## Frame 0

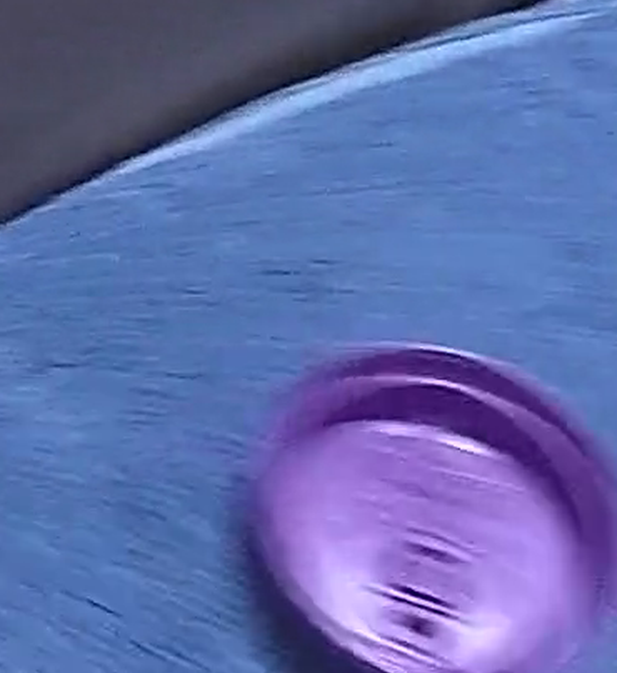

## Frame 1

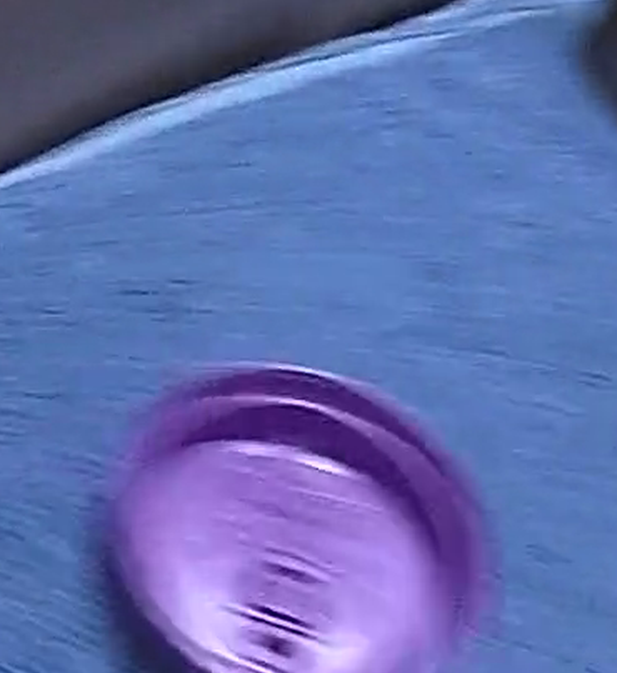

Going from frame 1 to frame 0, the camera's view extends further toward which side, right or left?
left
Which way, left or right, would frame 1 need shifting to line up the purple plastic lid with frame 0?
right
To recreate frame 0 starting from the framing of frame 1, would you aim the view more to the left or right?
left
